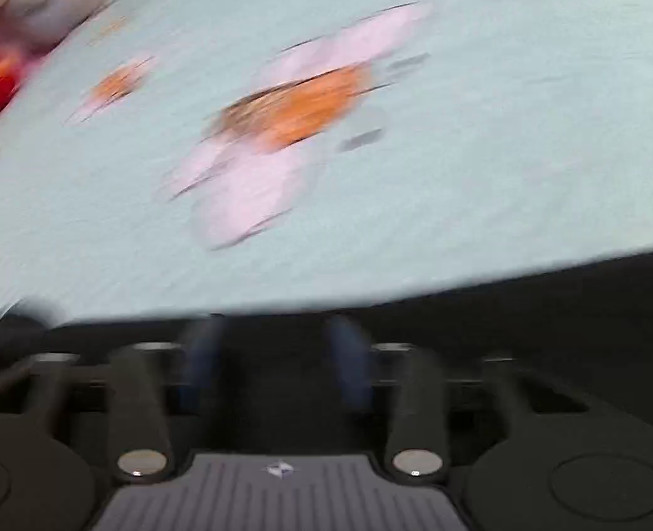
Would you say point (250, 36) sits under 50 cm away from the camera? (Y/N) Answer: Y
the depth at point (652, 5)? Answer: about 15.0 cm
Figure out whether point (504, 305) or point (203, 85) is nearer the camera. Answer: point (504, 305)
How far back from the lens is point (2, 435)? Answer: about 5.5 cm
Tell me the depth offset from point (537, 12) to point (288, 58). Answer: about 8.7 cm
